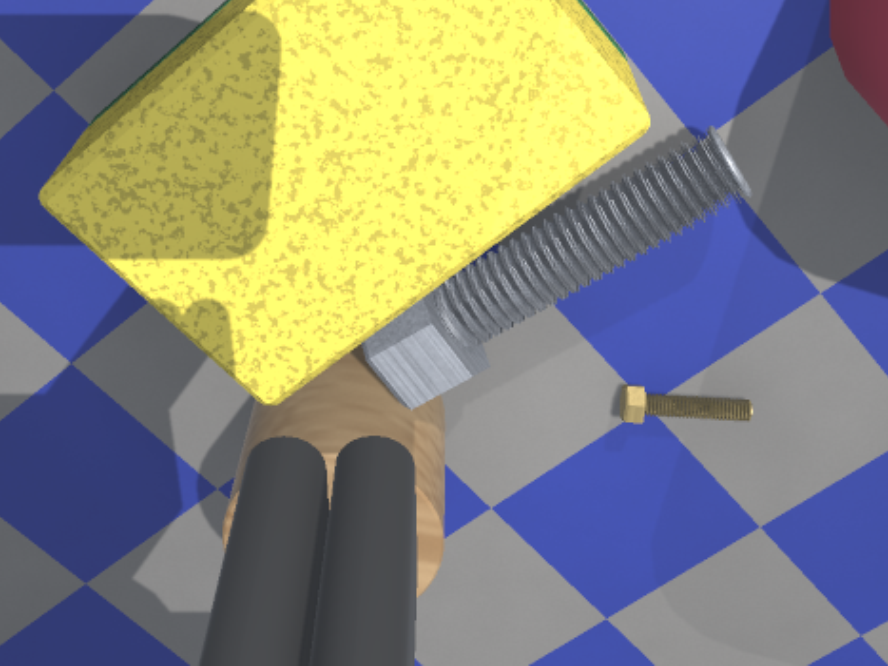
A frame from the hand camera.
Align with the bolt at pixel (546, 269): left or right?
Right.
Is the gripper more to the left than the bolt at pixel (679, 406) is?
Yes.
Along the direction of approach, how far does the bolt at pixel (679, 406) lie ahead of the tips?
Roughly 13.1cm.
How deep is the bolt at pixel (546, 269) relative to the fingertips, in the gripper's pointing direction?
Roughly 12.0cm.
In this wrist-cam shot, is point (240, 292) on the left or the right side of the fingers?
Left.
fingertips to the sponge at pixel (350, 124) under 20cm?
Yes.
